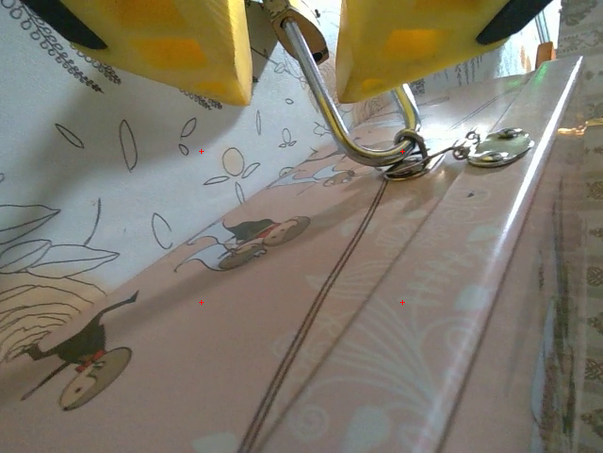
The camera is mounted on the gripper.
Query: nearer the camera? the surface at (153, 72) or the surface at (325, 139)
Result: surface at (153, 72)
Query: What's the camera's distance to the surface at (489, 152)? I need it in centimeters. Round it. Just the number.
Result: 8
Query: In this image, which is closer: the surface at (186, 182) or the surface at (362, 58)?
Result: surface at (362, 58)
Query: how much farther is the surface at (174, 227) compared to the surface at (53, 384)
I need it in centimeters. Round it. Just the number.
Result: 4
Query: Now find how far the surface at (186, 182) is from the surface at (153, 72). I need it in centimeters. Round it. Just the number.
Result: 4
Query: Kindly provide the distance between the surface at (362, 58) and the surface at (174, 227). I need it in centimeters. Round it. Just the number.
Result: 7
